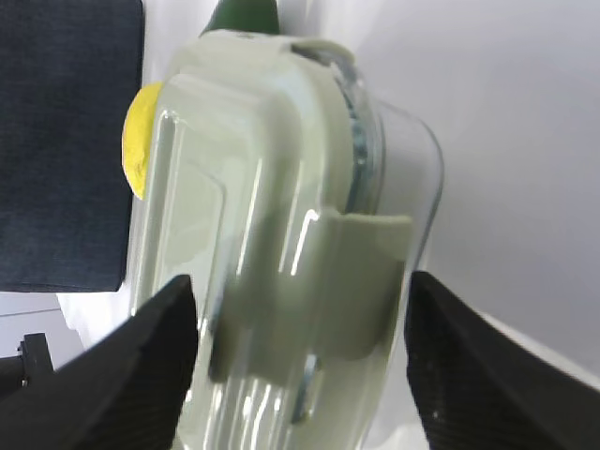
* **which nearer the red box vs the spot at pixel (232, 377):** not in this picture
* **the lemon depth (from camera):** 233 millimeters
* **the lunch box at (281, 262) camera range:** 106 millimeters
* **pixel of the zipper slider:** not found
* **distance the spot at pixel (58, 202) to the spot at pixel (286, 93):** 291 millimeters
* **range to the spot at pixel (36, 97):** 318 millimeters
